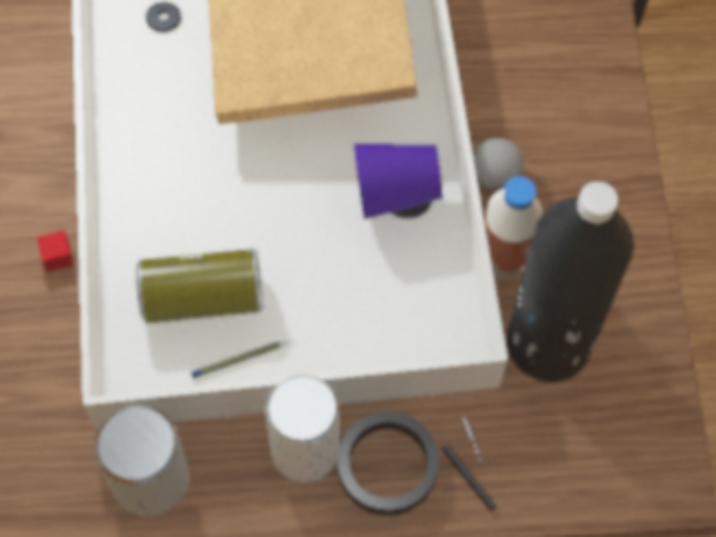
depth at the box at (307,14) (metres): 1.49
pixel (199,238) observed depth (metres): 1.47
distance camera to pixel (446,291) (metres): 1.45
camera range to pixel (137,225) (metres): 1.48
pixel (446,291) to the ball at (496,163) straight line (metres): 0.14
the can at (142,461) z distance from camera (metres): 1.26
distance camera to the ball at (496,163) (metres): 1.46
